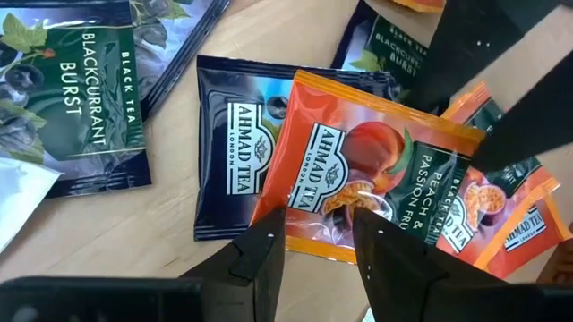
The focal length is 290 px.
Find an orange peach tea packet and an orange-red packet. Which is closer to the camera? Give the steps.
Orange peach tea packet: at (498, 195), depth ≈ 13.5 cm
Orange-red packet: at (371, 155), depth ≈ 10.5 cm
Comparison: 10.5 < 13.5
Closer: orange-red packet
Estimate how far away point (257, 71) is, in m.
0.11
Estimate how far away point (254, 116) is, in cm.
10.6
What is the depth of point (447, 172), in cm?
11.2
